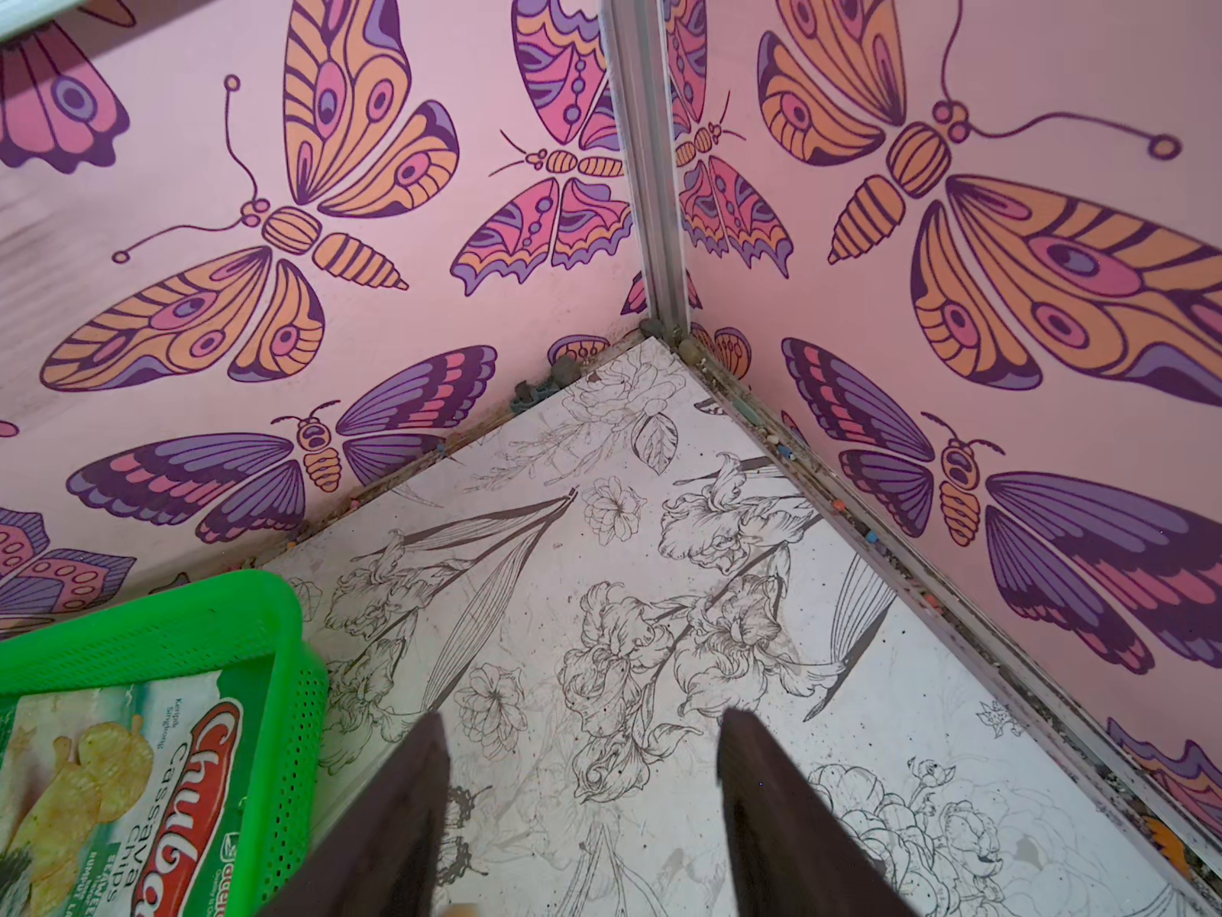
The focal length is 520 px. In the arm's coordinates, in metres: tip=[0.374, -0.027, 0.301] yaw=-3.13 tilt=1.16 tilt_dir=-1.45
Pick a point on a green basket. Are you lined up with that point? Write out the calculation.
Green basket: at (230, 619)
Spot straight below the gripper: (705, 850)
Error right in the picture ≈ -0.341 m
Error up in the picture ≈ 0.133 m
Picture right, in the arm's axes = (cos(yaw), sin(yaw)) = (cos(-3.13), sin(-3.13)) = (-1.000, -0.012)
Picture up, in the arm's axes = (-sin(yaw), cos(yaw)) = (0.012, -1.000)
Move = error right × picture right + error up × picture up = -0.341 × (-1.000, -0.012) + 0.133 × (0.012, -1.000) = (0.343, -0.129) m
Target = tip + move = (0.374, -0.027) + (0.343, -0.129) = (0.717, -0.156) m
Distance to move = √(0.343² + (-0.129)²) = 0.366 m
Lined up (within 0.02 m)? 0.366 ≥ 0.02, so no
